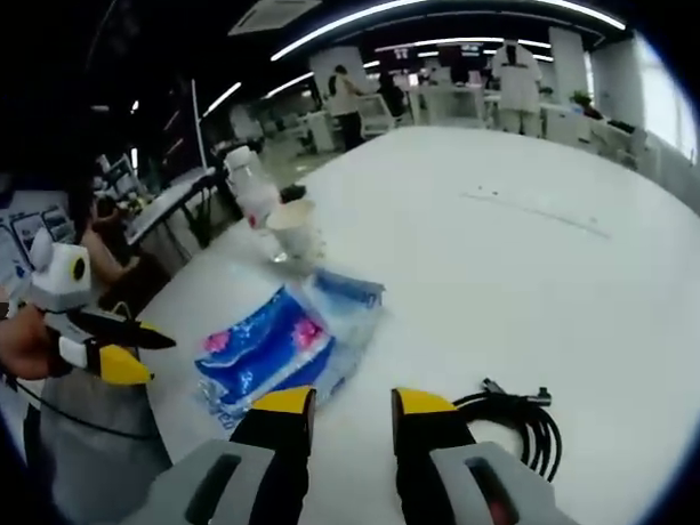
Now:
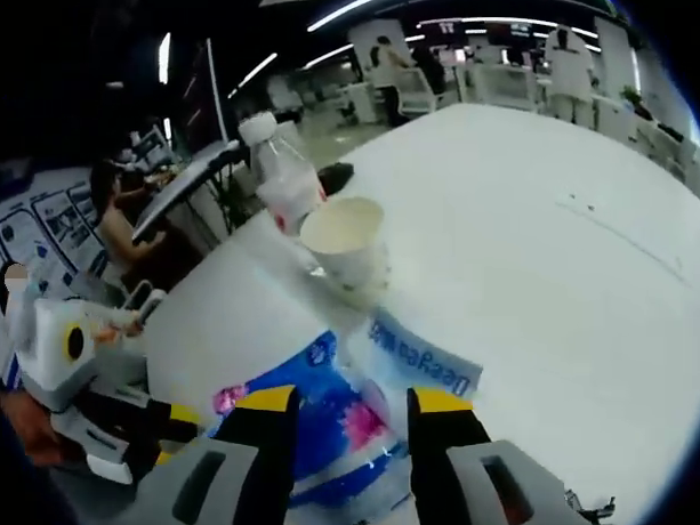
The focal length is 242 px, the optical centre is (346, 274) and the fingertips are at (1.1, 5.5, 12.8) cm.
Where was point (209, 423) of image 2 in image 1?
[193, 370]
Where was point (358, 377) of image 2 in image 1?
[304, 305]
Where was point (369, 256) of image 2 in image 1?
[307, 230]
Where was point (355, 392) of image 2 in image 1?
[301, 308]
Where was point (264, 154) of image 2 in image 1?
[239, 177]
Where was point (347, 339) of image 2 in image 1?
[298, 289]
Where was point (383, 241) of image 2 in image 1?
[319, 226]
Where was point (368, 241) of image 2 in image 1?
[305, 219]
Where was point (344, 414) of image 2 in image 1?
[294, 328]
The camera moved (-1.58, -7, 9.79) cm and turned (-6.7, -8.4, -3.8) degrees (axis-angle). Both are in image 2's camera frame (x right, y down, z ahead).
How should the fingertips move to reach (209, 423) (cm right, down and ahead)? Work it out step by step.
Same point in image 1: (193, 370)
Lens distortion: too large to triangulate
Estimated depth ≈ 18.2 cm
Right of the camera ≈ -13.9 cm
Down from the camera ≈ 15.2 cm
Offset = (right, down, depth) - fingertips = (-13.9, 15.2, 18.2) - (1.1, 5.5, 12.8) = (-15.0, 9.7, 5.4) cm
Between the fingers? no
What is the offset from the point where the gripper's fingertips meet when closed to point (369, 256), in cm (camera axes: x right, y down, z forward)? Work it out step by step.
Same point in image 1: (307, 230)
Lens distortion: small
With the camera's turn undone = (307, 230) rotated by (6.7, 8.4, 3.8) degrees = (346, 199)
Shift in y = 199 - 256 = -57 px
Pixels from centre = 199 - 274 = -75 px
Depth = (focal length · move down - pixels from centre · move ahead) / shift = (242 · (-7) - (-75) · 9.79) / (-57) = (-1694 - (-734.25)) / (-57) = -959.75 / (-57) = 16.8 cm
Right of the camera = (x - centre x) · depth / focal length = (369 - 346) · 16.8 / 242 = 1.6 cm
Down from the camera = (y - centre y) · depth / focal length = (256 - 274) · 16.8 / 242 = -1.2 cm
Offset = (right, down, depth) - fingertips = (1.6, -1.2, 16.8) - (1.1, 5.5, 12.8) = (0.5, -6.7, 4.0) cm
Between the fingers? no
